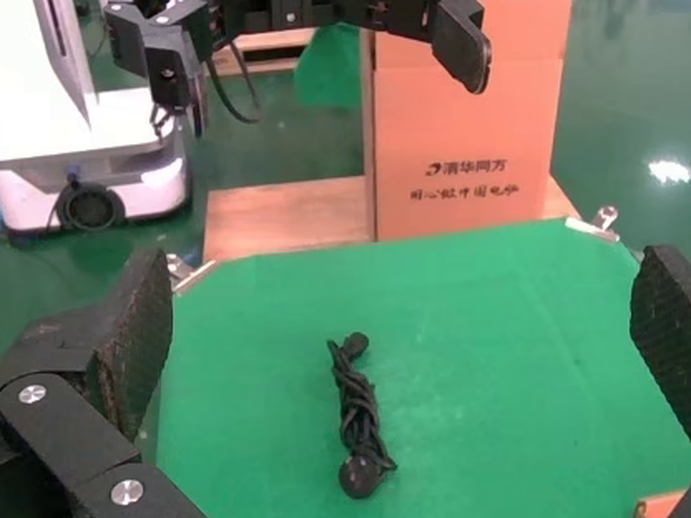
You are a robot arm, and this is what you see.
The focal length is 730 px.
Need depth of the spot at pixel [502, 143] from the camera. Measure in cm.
Approximately 84.3 centimeters.
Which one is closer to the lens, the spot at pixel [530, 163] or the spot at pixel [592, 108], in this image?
The spot at pixel [530, 163].
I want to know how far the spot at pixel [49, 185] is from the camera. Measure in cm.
Approximately 98.5 centimeters.
